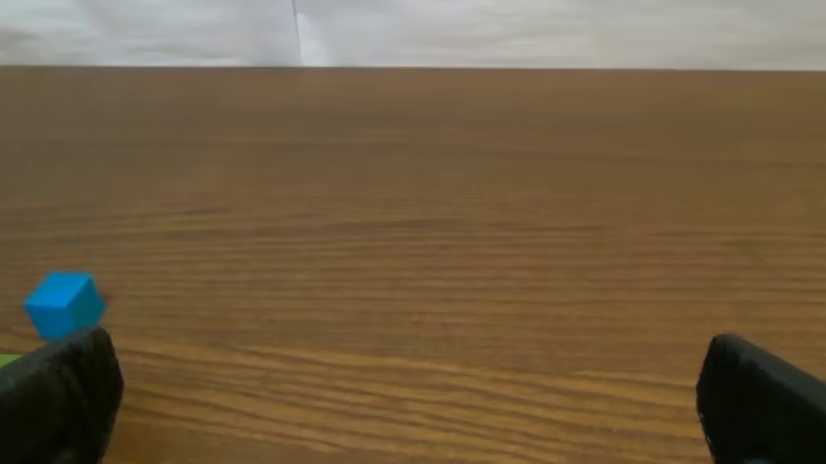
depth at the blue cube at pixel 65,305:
32.9 cm.
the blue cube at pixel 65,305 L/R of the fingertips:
Left.
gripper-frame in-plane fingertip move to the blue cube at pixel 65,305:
18.9 cm left, then 14.5 cm down.
